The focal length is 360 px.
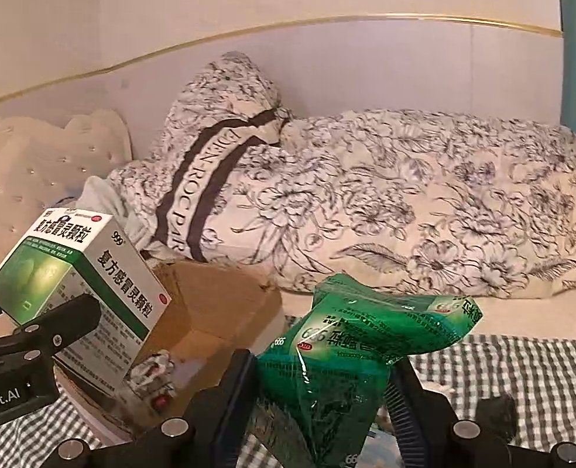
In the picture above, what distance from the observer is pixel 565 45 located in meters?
0.829

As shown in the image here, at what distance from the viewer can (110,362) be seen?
182 millimetres

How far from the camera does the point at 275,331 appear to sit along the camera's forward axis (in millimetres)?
465

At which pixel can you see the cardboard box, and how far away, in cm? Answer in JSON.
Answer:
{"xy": [216, 307], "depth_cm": 56.5}

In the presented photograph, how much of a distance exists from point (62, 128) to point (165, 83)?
1.817 feet

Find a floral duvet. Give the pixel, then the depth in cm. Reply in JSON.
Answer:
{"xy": [409, 206], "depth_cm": 64.9}

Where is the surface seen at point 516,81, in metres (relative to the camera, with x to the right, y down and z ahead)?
(0.753, -0.542, 0.972)

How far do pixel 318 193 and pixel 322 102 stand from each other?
75.2 centimetres

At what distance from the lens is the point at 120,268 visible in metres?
0.186

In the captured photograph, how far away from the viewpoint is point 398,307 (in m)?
0.105

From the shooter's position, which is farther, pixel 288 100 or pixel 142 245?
pixel 288 100

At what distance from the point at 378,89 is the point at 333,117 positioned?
39.2 centimetres

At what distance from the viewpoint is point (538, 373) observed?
0.402 metres

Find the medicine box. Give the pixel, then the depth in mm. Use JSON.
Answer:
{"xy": [81, 295], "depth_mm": 161}

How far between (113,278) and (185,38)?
1573mm

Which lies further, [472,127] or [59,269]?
[472,127]

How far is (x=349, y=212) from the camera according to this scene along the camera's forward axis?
0.653 meters

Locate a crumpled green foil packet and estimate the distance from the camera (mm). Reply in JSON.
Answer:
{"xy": [350, 371], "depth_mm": 98}

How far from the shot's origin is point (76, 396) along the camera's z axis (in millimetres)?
332

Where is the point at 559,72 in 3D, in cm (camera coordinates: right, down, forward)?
(89.5, -58.2, 88.2)

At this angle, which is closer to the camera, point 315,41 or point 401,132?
point 401,132
